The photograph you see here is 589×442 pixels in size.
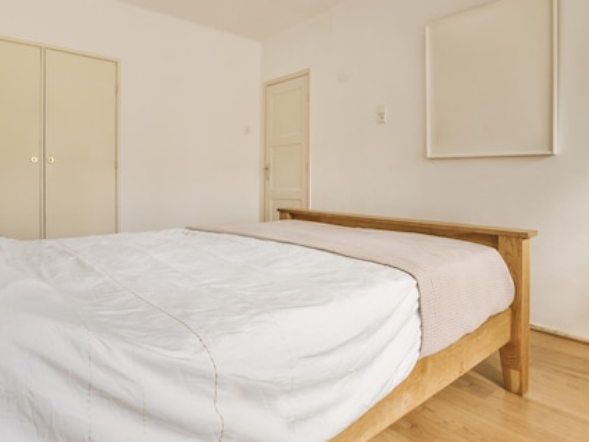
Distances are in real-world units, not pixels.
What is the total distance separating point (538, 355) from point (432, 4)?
96.1 inches

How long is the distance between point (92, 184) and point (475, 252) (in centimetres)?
309

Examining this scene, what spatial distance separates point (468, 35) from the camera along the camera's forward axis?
2.63 meters

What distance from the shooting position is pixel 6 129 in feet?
9.72

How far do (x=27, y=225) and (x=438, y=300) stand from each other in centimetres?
315

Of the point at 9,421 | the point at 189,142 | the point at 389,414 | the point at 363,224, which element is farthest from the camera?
the point at 189,142

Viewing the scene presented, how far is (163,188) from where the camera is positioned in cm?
380

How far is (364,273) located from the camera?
1268 mm

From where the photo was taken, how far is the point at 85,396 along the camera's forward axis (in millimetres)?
652

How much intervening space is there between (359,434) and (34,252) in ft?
4.33

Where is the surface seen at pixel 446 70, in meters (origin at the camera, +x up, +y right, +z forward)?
(1.08, 1.09, 2.78)

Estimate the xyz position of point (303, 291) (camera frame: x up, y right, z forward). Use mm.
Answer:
(-190, 24, 1088)

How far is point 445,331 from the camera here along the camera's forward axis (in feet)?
4.18

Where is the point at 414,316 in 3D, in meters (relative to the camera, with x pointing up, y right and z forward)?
(-0.29, 0.36, 1.22)

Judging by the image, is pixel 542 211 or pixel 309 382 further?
pixel 542 211

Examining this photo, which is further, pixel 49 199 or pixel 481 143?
pixel 49 199

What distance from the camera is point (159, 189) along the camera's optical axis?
3.77 metres

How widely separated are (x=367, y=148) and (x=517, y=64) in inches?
49.9

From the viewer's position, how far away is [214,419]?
2.44ft

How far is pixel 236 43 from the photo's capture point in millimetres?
4209

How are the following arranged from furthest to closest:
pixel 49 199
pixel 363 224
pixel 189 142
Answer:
pixel 189 142 > pixel 49 199 > pixel 363 224

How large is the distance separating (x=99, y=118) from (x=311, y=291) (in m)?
3.07

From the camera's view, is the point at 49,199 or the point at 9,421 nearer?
the point at 9,421
